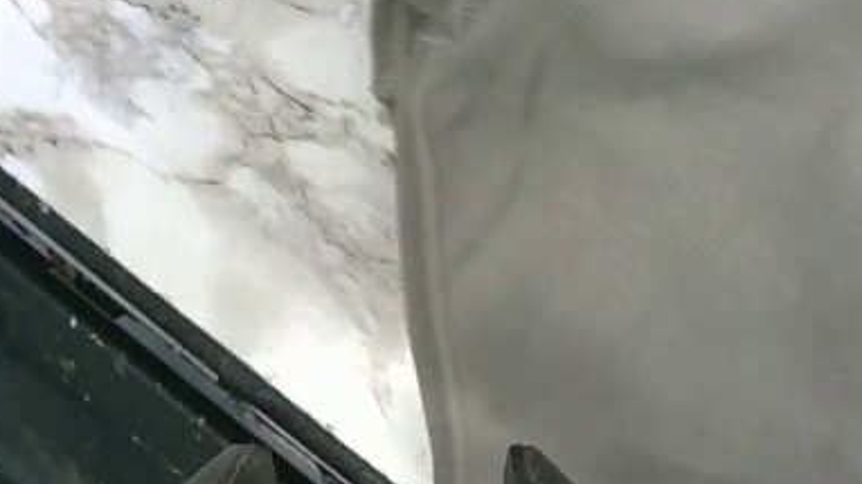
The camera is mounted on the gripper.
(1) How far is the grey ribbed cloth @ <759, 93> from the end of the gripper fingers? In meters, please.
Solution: Roughly 0.094m.
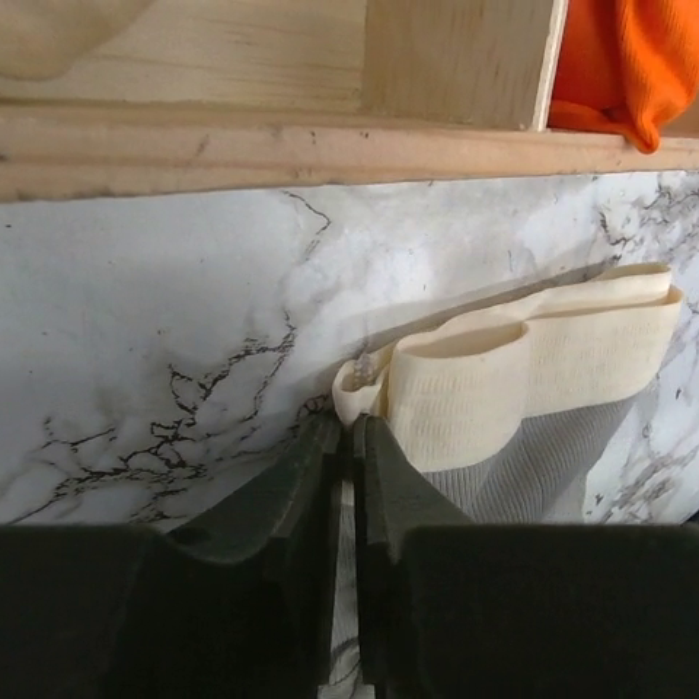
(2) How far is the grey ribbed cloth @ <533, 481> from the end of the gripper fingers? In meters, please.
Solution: Roughly 0.097m.
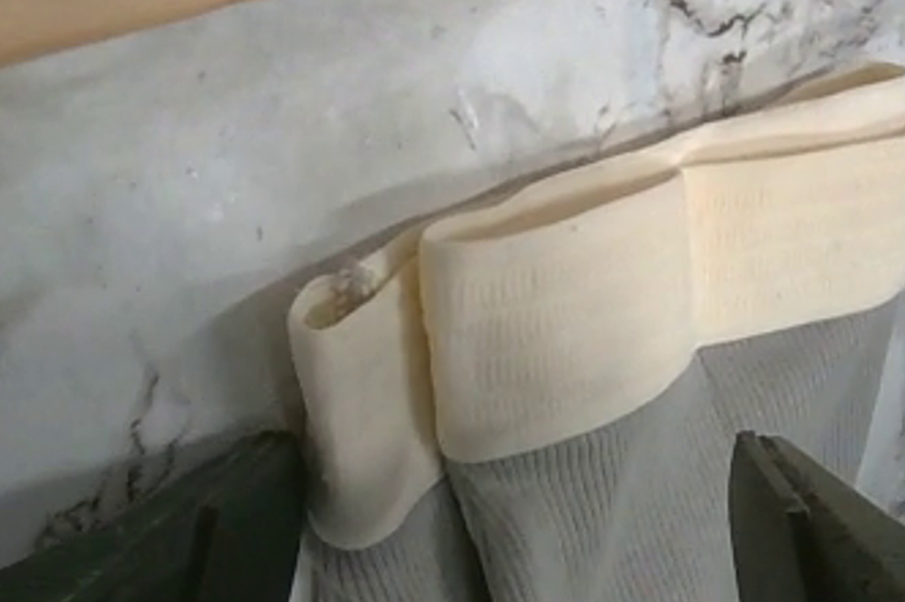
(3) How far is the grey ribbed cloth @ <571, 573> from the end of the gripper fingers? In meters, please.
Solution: Roughly 0.040m.
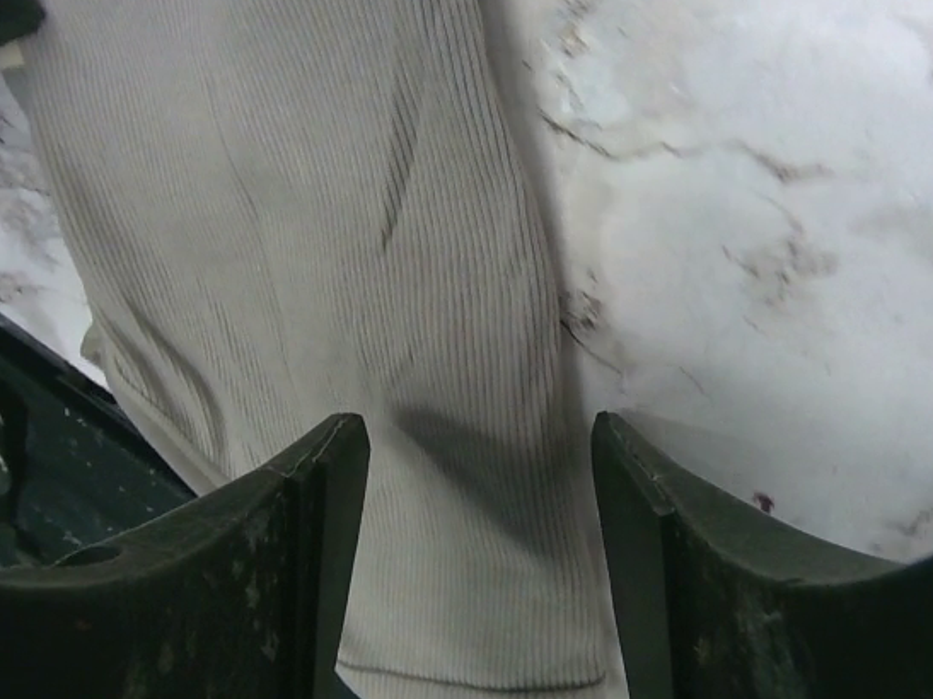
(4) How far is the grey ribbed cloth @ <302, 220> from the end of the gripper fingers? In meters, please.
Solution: Roughly 0.064m.
